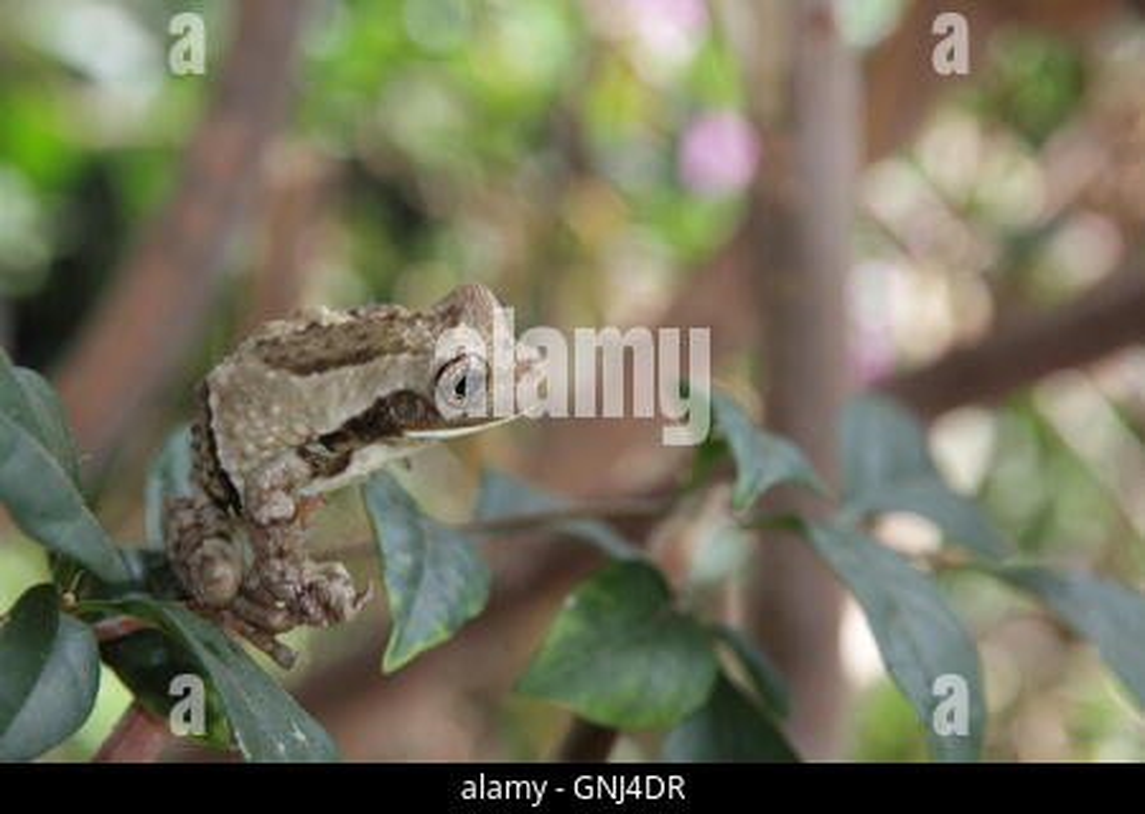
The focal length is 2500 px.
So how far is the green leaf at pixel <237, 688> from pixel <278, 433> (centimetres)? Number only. 6.0
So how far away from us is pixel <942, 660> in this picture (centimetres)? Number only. 36.6
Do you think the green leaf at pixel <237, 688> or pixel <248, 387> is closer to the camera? green leaf at pixel <237, 688>
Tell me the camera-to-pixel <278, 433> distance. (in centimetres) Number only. 37.2
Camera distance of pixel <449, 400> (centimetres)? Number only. 36.1
